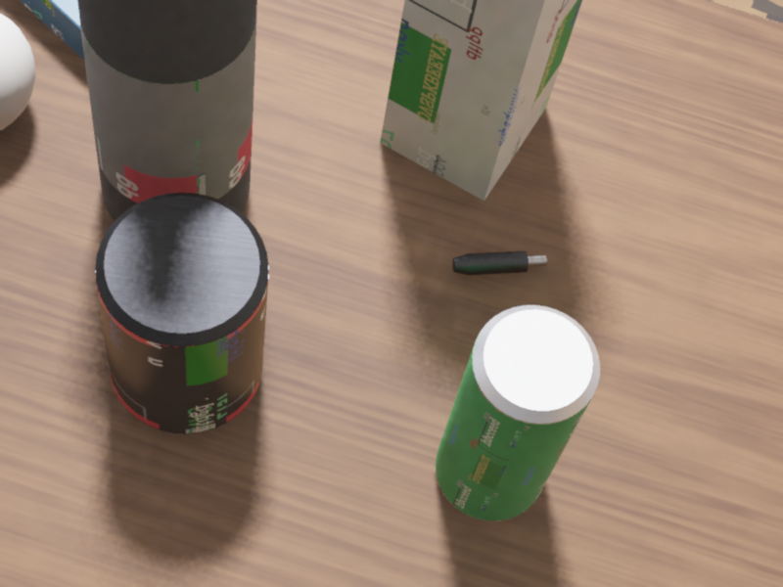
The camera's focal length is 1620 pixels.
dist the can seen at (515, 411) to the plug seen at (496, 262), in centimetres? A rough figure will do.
~18 cm.

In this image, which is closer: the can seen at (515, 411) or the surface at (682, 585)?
The can seen at (515, 411).

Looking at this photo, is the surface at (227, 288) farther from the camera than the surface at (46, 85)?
No.

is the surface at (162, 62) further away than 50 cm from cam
Yes.

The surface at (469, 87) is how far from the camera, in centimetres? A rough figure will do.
~77 cm.

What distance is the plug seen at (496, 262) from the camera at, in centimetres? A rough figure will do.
~82 cm.

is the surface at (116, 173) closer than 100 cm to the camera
Yes.

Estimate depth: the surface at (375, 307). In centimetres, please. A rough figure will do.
~81 cm.

